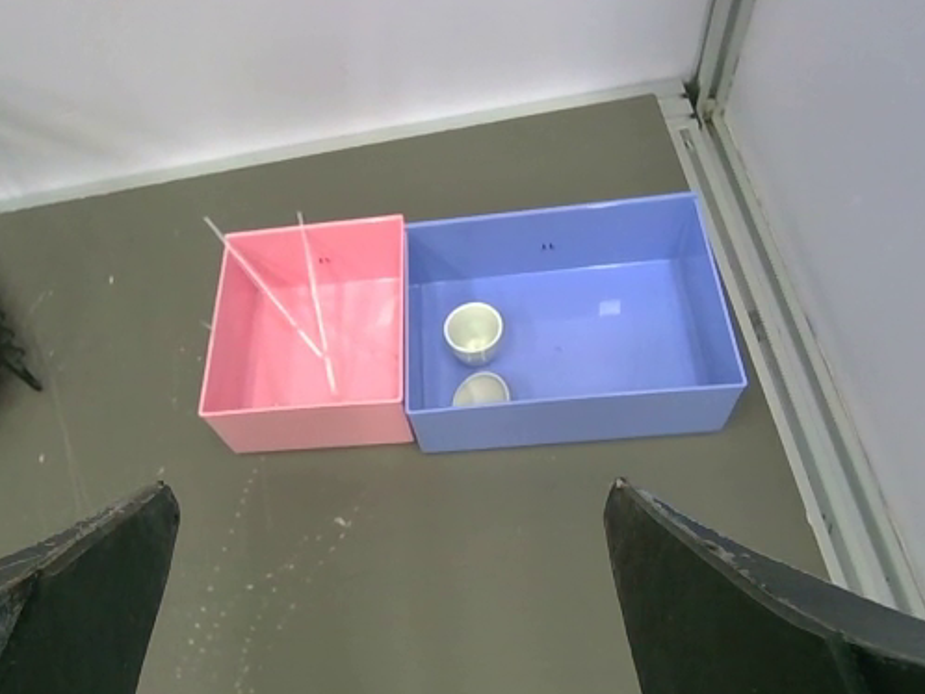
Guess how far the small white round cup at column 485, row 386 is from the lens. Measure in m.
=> 0.562 m, roughly.
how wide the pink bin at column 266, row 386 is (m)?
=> I'd estimate 0.156 m.
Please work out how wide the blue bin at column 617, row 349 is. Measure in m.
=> Around 0.237 m, I'd say.
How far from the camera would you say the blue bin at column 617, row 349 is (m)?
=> Close to 0.576 m.
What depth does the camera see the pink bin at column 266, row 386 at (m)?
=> Around 0.609 m.
